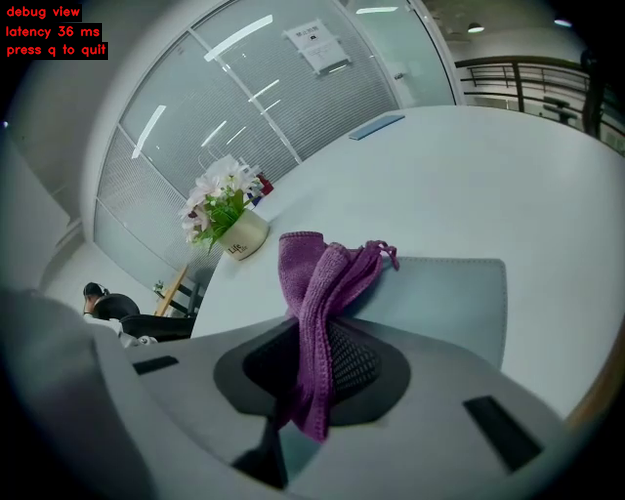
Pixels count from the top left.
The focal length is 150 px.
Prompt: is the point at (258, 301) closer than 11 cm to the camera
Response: no

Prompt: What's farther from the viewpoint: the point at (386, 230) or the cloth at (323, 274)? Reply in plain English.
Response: My answer is the point at (386, 230).

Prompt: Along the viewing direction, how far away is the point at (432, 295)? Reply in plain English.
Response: It's roughly 8.5 cm from the lens.

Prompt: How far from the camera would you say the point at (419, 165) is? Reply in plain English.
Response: That's 19.7 cm.

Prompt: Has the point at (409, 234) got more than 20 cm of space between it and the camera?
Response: no

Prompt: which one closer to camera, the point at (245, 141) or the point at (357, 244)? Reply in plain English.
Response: The nearer one is the point at (357, 244).

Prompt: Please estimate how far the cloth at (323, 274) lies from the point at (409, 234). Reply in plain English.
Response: About 10.4 cm apart.

